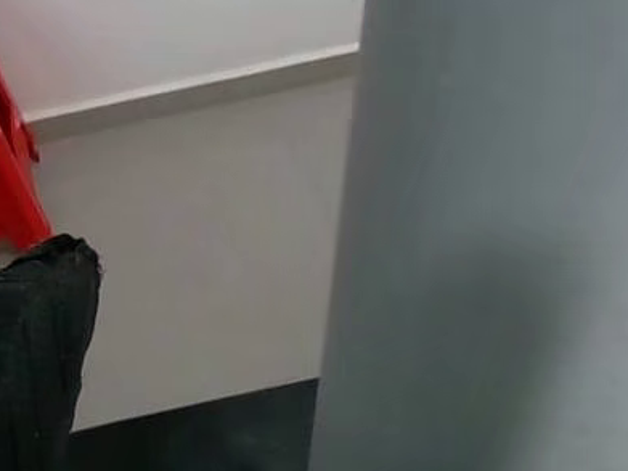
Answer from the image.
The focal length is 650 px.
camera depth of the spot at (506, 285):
4.6 cm
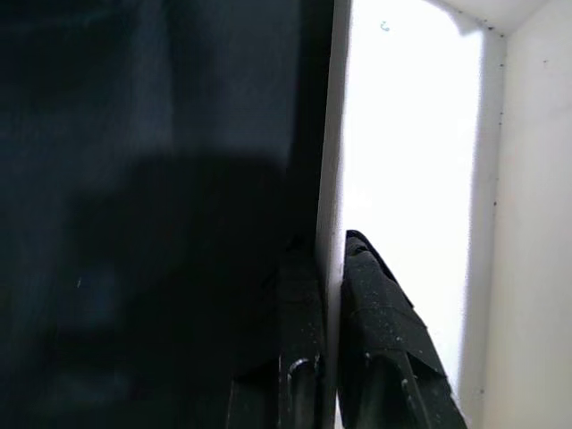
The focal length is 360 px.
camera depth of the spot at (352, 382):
6.3 cm
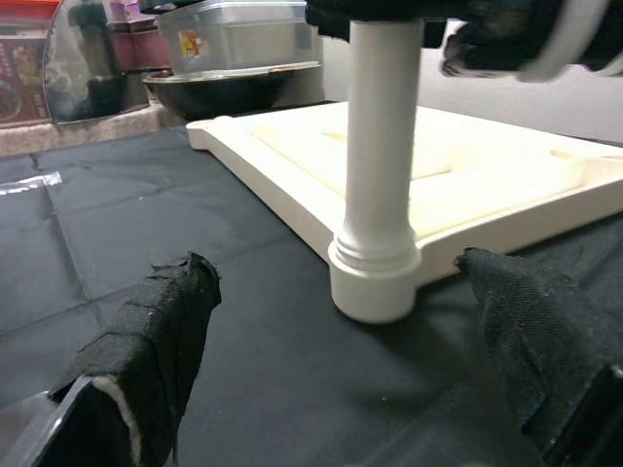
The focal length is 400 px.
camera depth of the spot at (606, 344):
6.1 cm
